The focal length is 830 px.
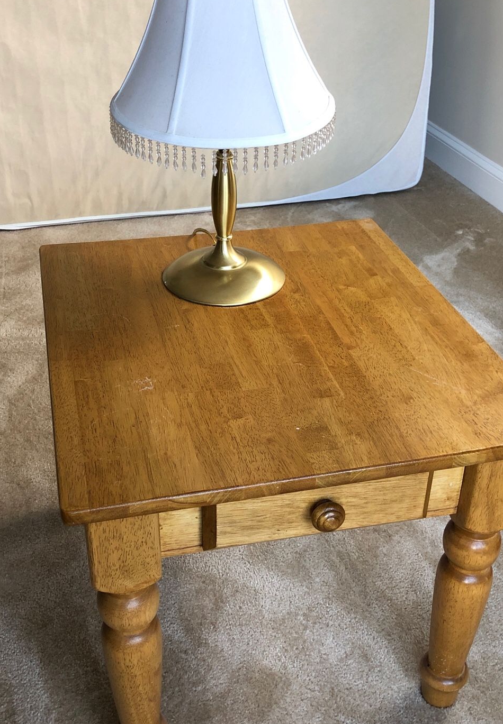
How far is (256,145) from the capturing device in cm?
101

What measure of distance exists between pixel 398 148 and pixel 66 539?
75.5 inches

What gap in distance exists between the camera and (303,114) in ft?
3.37

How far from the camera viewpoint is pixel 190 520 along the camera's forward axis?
0.96m

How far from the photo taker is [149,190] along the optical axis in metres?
2.70

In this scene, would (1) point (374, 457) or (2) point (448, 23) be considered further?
(2) point (448, 23)

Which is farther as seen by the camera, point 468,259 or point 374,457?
point 468,259

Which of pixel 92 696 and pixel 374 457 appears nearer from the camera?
pixel 374 457

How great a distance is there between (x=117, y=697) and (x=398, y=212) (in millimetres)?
2105

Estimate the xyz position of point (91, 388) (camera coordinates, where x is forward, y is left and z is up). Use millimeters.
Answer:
(1043, 202, -34)

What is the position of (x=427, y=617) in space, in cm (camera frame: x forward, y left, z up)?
(139, -30, -43)

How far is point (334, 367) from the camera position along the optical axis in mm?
1098

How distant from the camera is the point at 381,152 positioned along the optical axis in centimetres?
287

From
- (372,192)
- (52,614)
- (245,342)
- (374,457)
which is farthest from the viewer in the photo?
(372,192)

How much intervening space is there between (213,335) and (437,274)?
143 centimetres

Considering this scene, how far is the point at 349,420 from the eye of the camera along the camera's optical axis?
1.00 meters

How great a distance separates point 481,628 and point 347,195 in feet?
6.16

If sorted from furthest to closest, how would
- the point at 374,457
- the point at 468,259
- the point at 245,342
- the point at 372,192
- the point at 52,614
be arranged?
the point at 372,192
the point at 468,259
the point at 52,614
the point at 245,342
the point at 374,457

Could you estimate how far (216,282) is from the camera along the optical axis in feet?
4.07

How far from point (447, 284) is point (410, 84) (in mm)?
798

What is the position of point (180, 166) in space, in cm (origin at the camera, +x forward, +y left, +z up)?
(262, 22, 62)

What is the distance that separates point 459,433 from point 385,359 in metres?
0.18

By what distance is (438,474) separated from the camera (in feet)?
3.30
